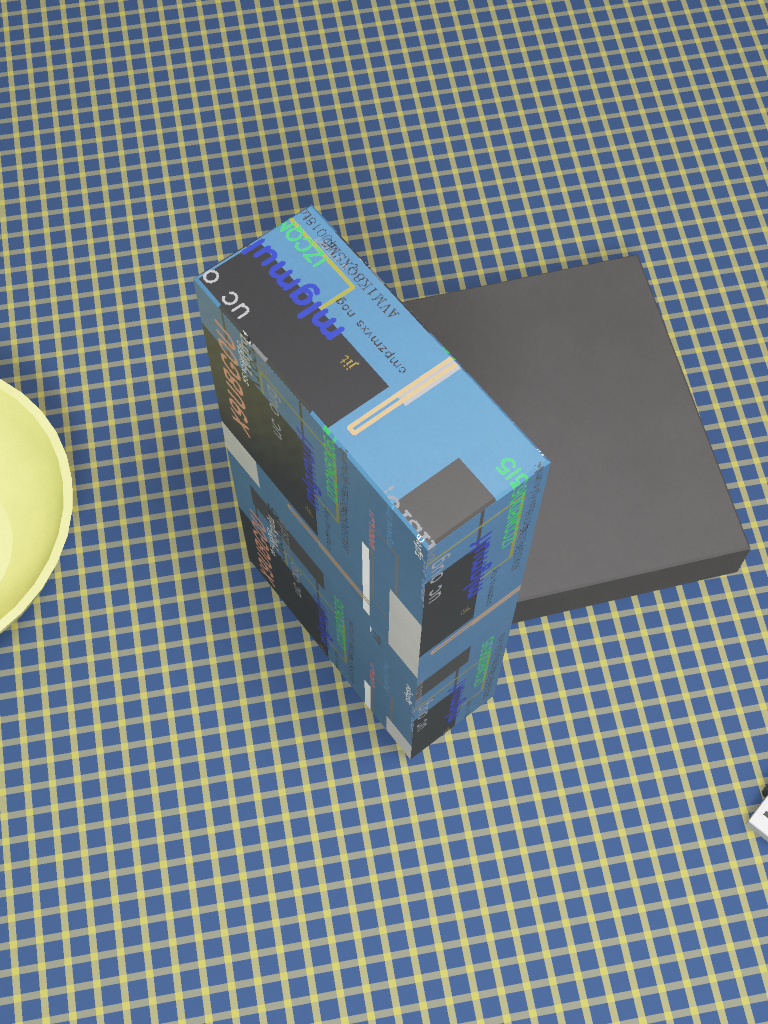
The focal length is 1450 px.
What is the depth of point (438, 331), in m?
0.522
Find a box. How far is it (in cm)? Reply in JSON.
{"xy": [597, 432], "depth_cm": 50.5}
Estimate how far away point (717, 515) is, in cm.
49.2
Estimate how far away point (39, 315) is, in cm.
55.0
